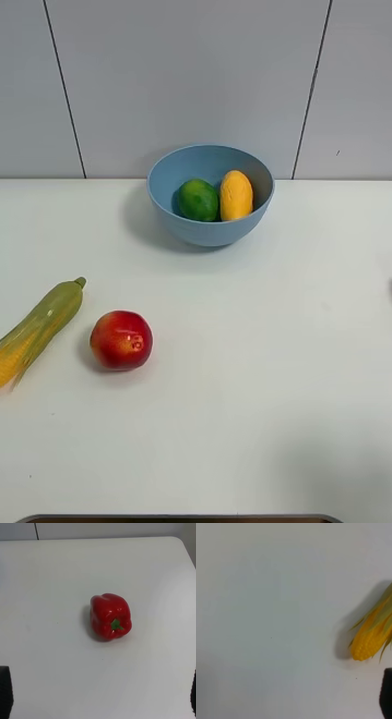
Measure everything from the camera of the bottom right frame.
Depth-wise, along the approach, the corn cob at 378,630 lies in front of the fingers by 9.5 in.
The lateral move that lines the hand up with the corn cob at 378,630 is 6.0 in right.
